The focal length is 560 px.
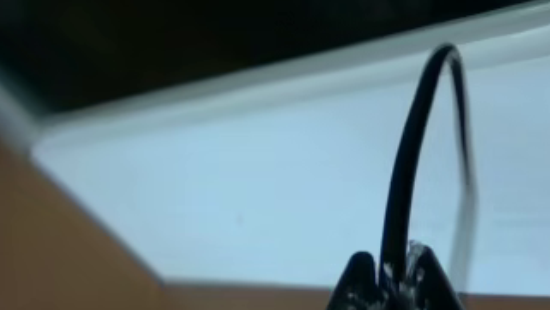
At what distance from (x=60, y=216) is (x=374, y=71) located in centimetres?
67.2

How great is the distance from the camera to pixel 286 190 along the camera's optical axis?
734mm

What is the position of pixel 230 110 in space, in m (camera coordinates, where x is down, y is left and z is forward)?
(-0.054, 0.049, 0.681)

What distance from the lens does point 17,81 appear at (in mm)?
972

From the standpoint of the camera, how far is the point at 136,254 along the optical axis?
110.0 cm

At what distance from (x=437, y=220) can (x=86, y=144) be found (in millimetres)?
535

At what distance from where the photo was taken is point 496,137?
0.51 meters

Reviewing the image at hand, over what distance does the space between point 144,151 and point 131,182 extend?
0.10m

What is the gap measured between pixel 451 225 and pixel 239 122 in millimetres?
278

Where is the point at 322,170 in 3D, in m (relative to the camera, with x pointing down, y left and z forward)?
(0.018, -0.060, 0.670)

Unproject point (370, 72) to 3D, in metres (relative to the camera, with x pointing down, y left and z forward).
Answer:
(-0.081, -0.096, 0.538)

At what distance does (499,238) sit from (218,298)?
559 mm

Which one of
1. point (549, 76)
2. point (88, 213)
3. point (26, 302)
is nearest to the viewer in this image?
point (549, 76)

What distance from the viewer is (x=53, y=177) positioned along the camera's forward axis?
100.3cm

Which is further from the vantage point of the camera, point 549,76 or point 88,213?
point 88,213

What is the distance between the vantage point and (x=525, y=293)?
66.0 cm

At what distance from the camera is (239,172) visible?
2.477ft

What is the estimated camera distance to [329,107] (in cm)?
59.0

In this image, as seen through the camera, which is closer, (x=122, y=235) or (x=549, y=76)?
(x=549, y=76)

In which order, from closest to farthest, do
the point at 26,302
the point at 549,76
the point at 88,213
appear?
the point at 549,76 < the point at 26,302 < the point at 88,213

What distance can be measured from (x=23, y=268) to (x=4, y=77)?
0.30 metres

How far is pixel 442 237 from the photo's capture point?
653 mm
